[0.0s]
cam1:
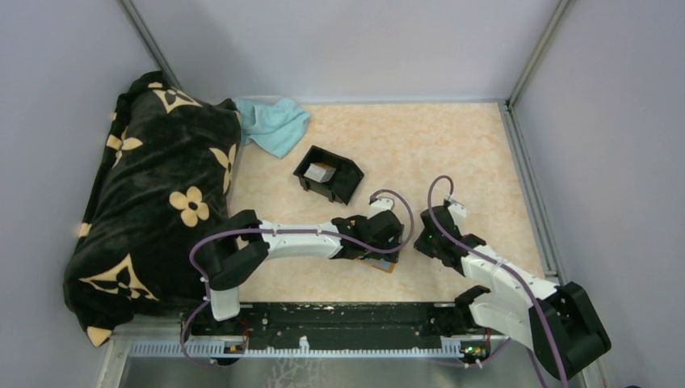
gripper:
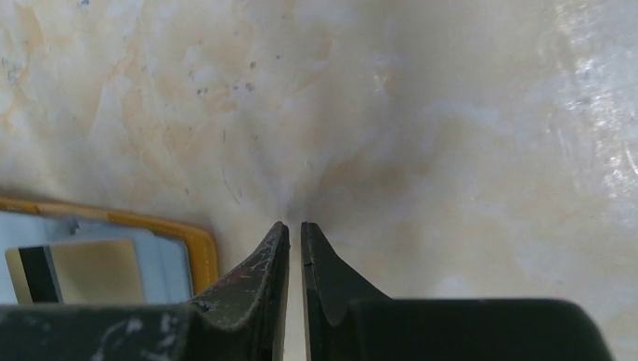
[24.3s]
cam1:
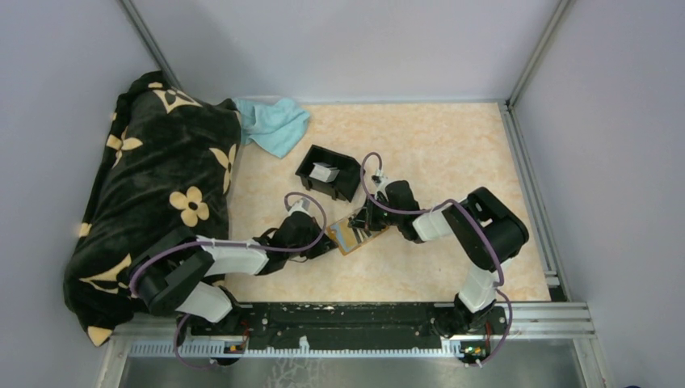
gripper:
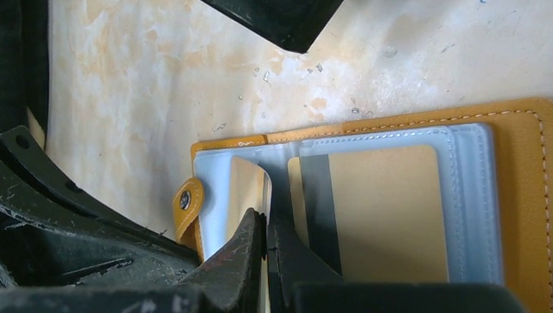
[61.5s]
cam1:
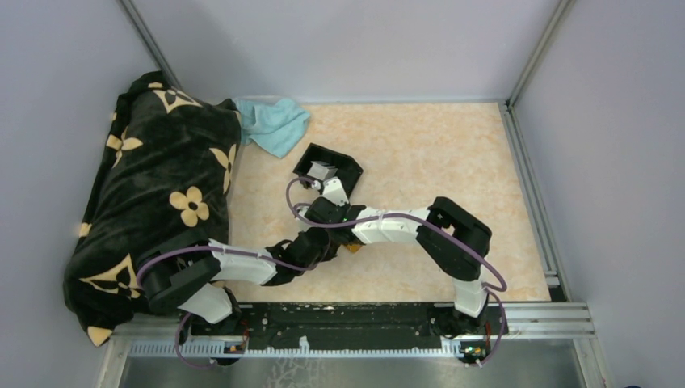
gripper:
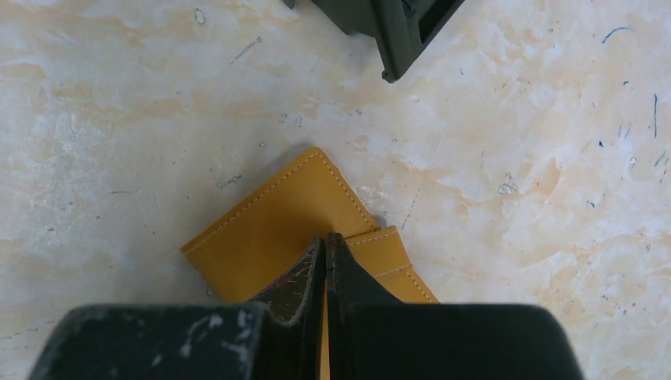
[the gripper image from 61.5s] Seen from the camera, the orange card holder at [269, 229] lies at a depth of 0.15m.
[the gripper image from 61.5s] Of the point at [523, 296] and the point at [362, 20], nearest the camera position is the point at [362, 20].
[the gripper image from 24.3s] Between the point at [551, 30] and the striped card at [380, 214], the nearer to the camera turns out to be the point at [551, 30].
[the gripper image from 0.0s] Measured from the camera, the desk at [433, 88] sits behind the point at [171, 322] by 0.09m.
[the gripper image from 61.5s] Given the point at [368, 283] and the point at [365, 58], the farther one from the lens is the point at [365, 58].
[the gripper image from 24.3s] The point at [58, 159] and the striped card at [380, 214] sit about 0.39m from each other.
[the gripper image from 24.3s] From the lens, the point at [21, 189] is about 0.17m away.
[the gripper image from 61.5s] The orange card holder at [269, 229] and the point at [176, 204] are 0.04m apart.
